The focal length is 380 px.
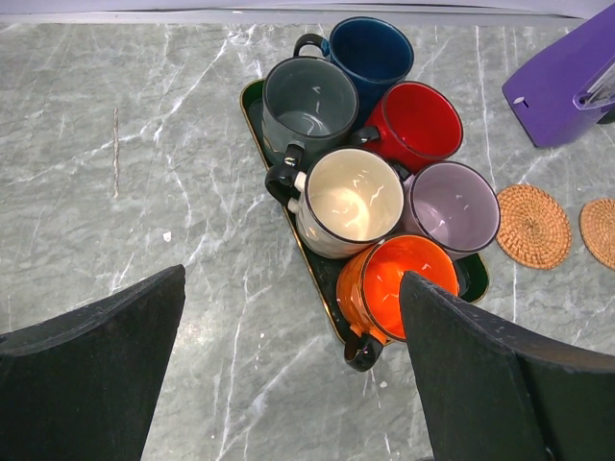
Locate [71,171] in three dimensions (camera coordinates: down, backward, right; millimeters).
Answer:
(-62, -375, -236)

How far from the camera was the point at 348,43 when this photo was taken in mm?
397

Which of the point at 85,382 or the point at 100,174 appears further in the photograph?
the point at 100,174

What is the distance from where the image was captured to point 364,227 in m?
0.38

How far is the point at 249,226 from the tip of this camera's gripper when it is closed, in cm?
24.9

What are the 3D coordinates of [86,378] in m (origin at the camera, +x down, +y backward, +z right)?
(0.033, -0.084, -0.050)

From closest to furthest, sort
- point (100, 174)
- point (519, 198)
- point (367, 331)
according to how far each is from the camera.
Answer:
point (367, 331), point (100, 174), point (519, 198)

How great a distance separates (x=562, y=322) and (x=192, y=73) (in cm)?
51.2

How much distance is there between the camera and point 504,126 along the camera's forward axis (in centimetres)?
49.7

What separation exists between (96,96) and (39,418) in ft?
1.38

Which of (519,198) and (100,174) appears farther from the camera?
(519,198)

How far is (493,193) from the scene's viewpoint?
1.143ft

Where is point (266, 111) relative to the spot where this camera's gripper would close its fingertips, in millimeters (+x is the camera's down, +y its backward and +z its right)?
(-126, -187, -29)

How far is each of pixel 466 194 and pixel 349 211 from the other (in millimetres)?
115

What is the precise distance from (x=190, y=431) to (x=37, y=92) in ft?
1.24

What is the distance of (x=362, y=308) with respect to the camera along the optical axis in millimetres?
301

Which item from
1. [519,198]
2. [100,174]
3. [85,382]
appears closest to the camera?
[85,382]

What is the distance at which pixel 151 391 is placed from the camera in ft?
0.39

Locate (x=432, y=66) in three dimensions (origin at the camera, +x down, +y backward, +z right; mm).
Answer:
(-226, -507, 172)

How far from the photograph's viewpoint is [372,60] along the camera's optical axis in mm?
414

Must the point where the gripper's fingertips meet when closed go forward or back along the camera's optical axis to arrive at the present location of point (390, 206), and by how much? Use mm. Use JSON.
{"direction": "forward", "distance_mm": 189}

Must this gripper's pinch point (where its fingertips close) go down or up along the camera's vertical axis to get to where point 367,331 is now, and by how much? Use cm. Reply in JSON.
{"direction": "down", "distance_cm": 6.9}

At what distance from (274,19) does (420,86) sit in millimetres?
240

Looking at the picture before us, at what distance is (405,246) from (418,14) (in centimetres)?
39.9

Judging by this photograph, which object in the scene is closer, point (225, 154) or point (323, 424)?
point (323, 424)

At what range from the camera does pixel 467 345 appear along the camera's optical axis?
85 millimetres

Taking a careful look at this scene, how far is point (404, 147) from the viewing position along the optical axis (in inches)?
13.44
